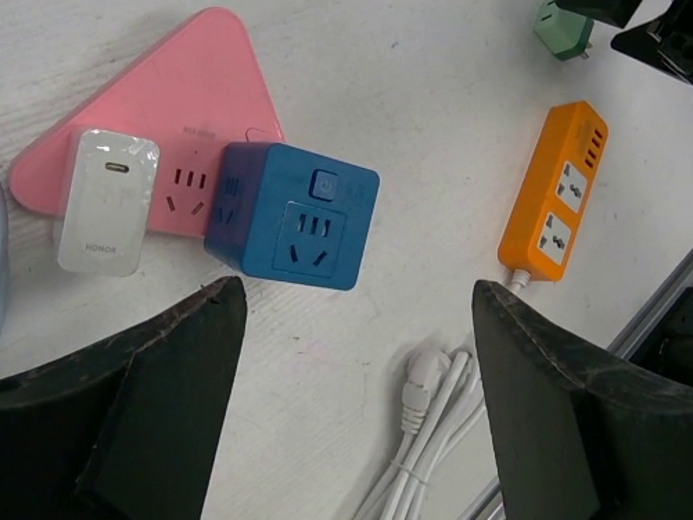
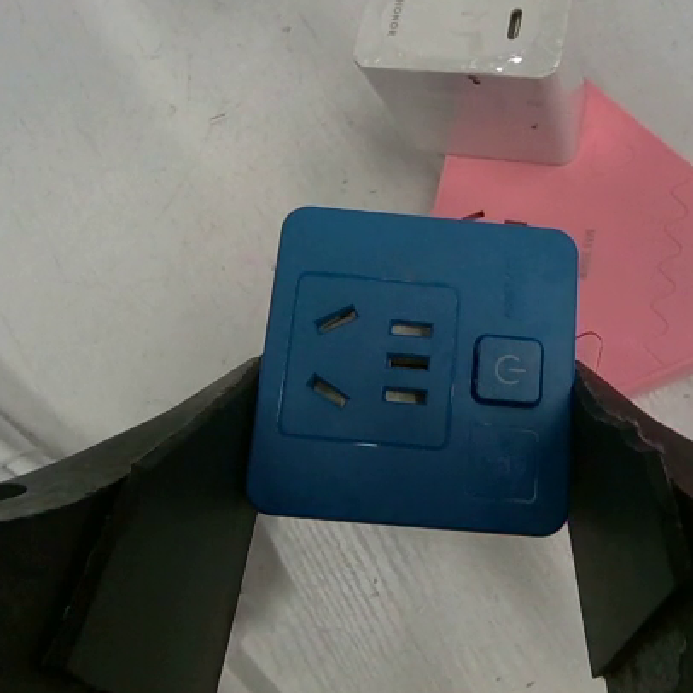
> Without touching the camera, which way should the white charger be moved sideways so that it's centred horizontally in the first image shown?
Right.
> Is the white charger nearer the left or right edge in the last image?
Right.
